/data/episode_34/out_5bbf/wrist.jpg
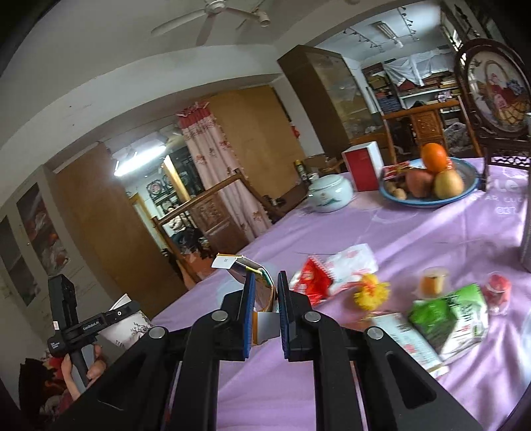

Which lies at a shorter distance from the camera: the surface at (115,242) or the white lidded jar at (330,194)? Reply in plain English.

The white lidded jar at (330,194), it seems.

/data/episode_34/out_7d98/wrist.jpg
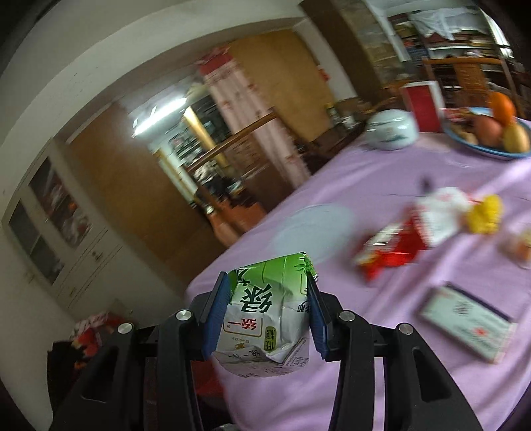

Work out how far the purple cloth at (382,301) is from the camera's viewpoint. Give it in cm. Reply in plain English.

I'd estimate 20 centimeters.

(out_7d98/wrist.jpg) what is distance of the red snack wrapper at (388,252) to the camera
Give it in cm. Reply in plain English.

About 21 centimeters.

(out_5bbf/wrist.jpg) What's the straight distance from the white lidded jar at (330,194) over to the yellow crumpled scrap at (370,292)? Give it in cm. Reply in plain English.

Roughly 36 centimeters.

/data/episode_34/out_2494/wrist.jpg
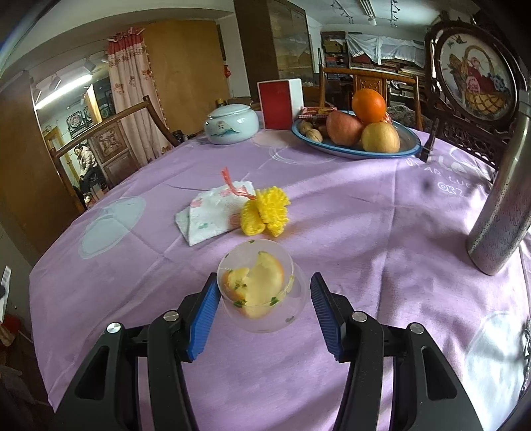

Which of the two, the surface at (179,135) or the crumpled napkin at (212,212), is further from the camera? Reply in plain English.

The surface at (179,135) is more distant.

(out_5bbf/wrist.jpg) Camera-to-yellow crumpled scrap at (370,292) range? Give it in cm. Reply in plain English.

The yellow crumpled scrap at (370,292) sits about 24 centimeters away.

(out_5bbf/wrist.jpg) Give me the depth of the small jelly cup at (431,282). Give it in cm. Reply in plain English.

The camera is 15 centimeters from the small jelly cup at (431,282).

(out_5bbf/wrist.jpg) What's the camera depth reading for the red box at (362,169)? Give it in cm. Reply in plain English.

Somewhere near 57 centimeters.

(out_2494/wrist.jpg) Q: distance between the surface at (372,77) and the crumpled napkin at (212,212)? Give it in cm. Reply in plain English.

I get 111 centimeters.

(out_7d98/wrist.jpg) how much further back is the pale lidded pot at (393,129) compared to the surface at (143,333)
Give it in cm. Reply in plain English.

Around 32 centimeters, I think.

